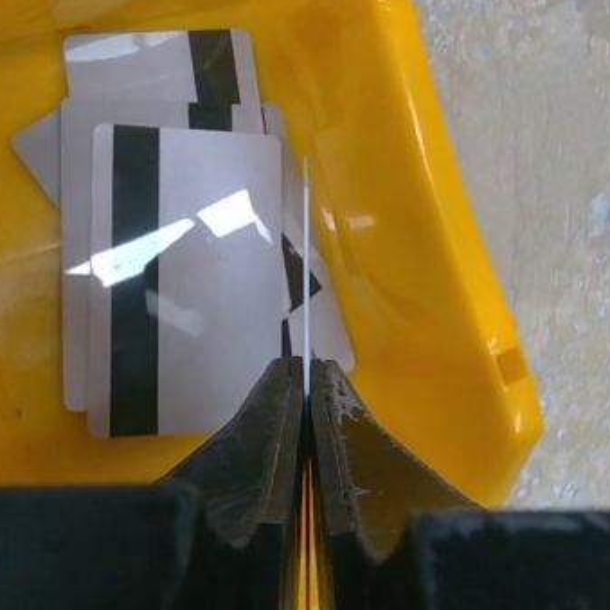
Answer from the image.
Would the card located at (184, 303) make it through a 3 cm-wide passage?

Nope.

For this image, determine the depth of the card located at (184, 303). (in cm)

21.9 cm.

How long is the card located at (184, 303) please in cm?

8.5 cm.

